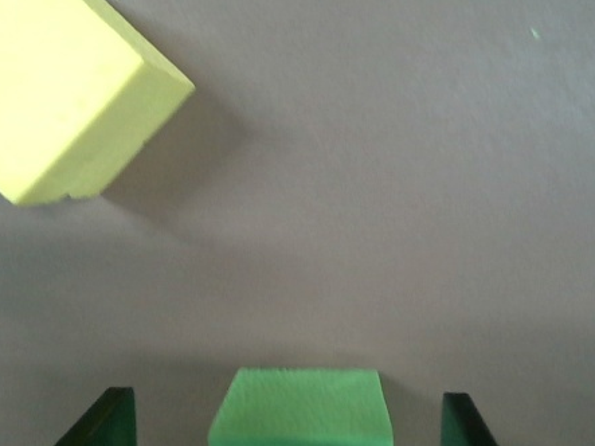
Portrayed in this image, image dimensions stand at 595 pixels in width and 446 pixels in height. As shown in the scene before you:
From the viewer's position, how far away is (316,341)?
0.222m

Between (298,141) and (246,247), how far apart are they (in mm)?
49

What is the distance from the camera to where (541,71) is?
0.205 metres

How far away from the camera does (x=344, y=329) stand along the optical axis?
0.221 m

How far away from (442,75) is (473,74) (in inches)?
0.49

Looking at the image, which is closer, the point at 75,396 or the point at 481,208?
the point at 481,208

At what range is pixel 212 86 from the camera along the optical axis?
0.215 metres

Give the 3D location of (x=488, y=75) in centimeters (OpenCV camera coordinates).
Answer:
(7.7, -6.0, 20.7)

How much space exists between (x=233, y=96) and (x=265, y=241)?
61 mm

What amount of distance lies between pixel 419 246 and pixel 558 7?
111 mm

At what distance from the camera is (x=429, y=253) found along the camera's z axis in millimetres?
215

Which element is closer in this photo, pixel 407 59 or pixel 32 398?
pixel 407 59

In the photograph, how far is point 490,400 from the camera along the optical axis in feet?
0.720

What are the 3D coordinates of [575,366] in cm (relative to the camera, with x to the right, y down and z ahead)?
(11.8, 6.1, 21.5)

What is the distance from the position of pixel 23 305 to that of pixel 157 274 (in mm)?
61

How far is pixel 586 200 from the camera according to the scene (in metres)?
0.209

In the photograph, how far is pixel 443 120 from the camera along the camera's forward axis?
0.210 meters

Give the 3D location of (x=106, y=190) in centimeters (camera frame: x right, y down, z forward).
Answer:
(-8.0, -1.4, 22.3)

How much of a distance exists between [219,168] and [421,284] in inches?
3.82

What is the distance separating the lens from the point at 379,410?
185mm
